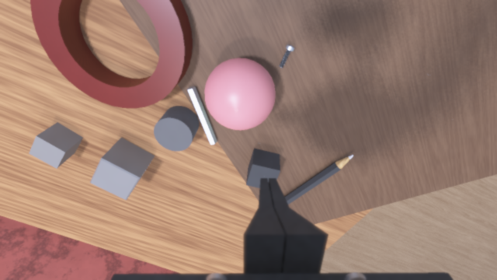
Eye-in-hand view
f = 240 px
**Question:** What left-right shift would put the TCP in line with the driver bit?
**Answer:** Left by 5.1 centimetres

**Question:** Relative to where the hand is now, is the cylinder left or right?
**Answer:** Left

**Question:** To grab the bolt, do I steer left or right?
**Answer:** Right

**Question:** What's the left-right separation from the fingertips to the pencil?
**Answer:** Right by 6.7 centimetres

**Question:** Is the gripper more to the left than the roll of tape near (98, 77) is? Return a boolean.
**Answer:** False

